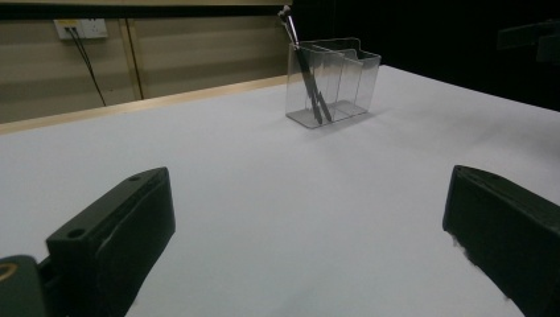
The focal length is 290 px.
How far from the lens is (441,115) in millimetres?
453

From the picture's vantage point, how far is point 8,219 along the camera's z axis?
220 millimetres

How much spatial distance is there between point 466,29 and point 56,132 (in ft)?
3.238

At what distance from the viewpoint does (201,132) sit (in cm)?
35.9

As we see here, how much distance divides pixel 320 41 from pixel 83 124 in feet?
1.069

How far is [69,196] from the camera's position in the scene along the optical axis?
24.6 centimetres

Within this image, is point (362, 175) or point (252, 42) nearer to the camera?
point (362, 175)

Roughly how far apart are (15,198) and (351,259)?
0.921 ft

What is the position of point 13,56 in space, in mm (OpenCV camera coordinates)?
(-996, -385, 1065)

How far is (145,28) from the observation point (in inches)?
51.42

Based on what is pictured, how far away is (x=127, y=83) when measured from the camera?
1362mm

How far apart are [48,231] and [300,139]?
0.259 meters

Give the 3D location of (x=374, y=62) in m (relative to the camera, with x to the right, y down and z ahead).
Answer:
(0.130, -0.133, 0.395)

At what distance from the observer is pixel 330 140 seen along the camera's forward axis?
0.361m

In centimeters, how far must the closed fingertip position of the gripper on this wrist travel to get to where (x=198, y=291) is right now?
11.8

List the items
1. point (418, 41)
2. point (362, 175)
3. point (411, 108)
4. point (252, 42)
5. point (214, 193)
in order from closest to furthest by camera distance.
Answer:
point (214, 193), point (362, 175), point (411, 108), point (418, 41), point (252, 42)

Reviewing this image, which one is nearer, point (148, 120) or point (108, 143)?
point (108, 143)

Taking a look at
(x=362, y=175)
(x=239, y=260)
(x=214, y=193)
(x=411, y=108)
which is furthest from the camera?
(x=411, y=108)

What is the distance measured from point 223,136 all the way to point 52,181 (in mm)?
175

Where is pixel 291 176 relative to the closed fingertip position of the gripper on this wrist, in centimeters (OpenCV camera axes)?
(0.1, 1.0, 17.7)

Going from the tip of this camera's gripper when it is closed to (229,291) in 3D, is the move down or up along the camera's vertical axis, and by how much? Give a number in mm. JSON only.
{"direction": "down", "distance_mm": 76}

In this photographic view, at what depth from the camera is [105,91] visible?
1316 millimetres

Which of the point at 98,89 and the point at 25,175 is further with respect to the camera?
the point at 98,89

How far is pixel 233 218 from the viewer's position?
23.6cm

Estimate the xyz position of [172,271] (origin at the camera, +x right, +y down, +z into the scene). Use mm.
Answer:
(-72, 75, 191)

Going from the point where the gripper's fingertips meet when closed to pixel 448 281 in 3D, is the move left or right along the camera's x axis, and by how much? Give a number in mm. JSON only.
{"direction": "right", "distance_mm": 106}

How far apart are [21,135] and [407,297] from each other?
420 mm
